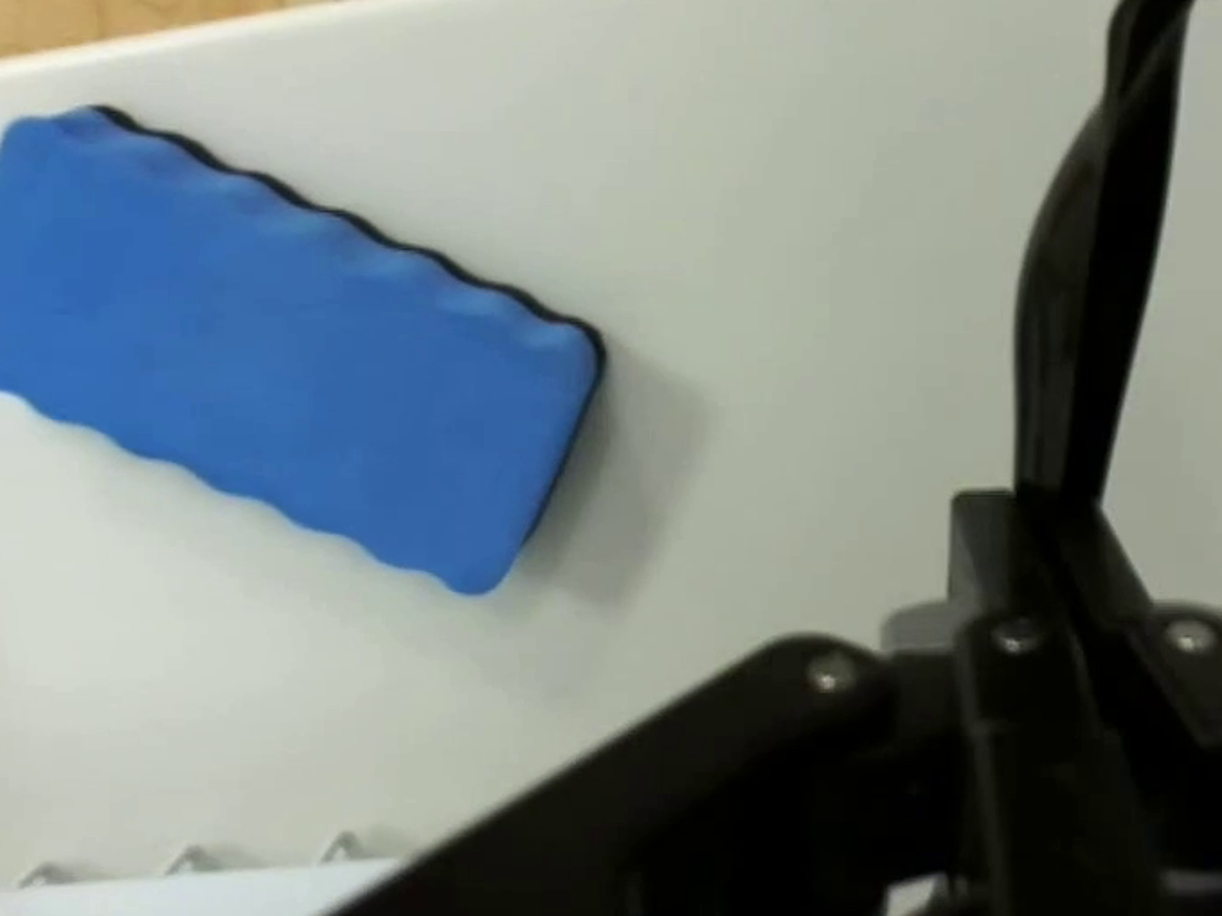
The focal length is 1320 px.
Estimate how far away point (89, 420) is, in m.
0.234
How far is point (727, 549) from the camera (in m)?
0.259
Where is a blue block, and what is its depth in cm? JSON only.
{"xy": [191, 310], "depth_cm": 22.9}
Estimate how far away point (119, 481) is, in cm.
26.4
